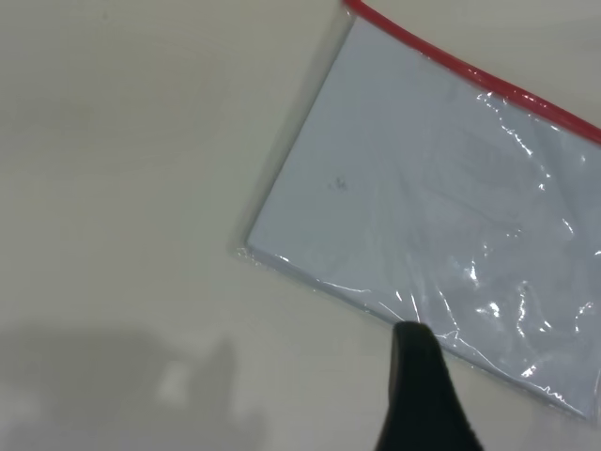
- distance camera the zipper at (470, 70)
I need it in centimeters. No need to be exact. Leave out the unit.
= 50
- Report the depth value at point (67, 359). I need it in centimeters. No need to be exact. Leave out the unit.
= 36
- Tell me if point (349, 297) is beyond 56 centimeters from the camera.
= No.
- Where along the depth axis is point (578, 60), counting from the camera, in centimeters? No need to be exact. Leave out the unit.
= 55
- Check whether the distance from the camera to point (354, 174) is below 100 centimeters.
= Yes.
